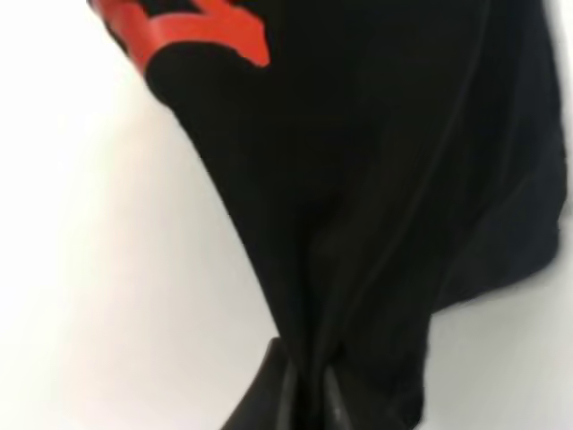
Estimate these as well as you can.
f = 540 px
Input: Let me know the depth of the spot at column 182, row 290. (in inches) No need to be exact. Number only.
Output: 12
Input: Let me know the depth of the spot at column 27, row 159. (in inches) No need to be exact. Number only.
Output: 12
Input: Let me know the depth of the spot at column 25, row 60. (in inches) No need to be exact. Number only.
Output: 11
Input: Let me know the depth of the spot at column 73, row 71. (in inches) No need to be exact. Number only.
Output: 11
